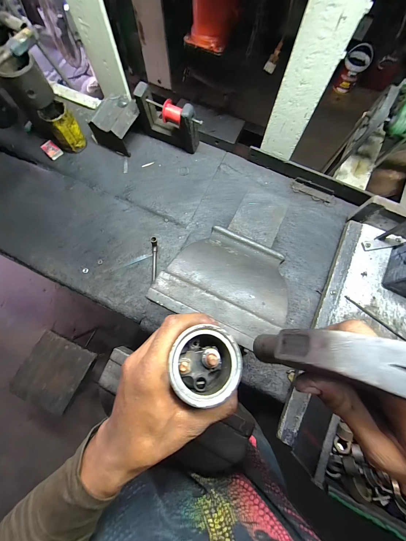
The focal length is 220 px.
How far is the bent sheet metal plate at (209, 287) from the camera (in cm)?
34.9
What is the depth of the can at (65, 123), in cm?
64.3
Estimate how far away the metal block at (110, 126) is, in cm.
66.0
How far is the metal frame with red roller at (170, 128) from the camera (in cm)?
62.9
